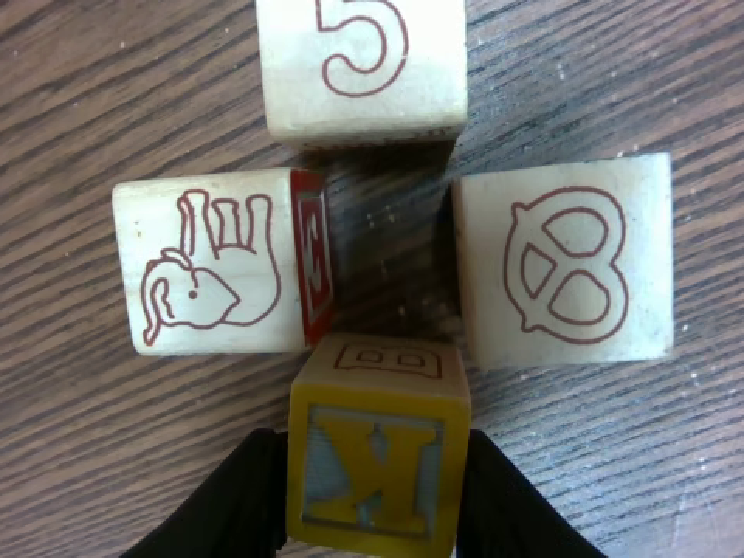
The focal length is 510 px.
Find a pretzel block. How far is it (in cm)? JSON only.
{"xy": [564, 225], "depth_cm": 7.2}
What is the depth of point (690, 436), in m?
0.10
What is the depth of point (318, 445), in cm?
8.4
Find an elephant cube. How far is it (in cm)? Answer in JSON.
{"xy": [220, 233], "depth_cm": 7.9}
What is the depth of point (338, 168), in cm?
10.5
